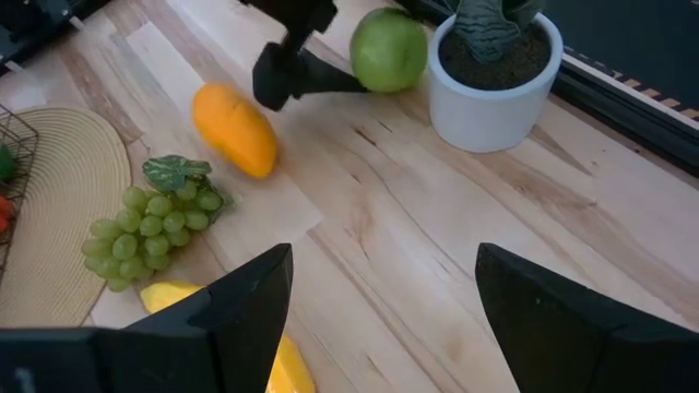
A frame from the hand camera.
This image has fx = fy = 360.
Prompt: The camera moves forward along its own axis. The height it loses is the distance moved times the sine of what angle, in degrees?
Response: 62

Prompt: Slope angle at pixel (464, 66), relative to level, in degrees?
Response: 4

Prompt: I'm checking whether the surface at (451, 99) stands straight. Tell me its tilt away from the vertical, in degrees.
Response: 2

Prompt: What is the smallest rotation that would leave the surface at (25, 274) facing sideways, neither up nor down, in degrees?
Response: 89

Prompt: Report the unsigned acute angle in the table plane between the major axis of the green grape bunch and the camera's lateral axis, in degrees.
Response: 53

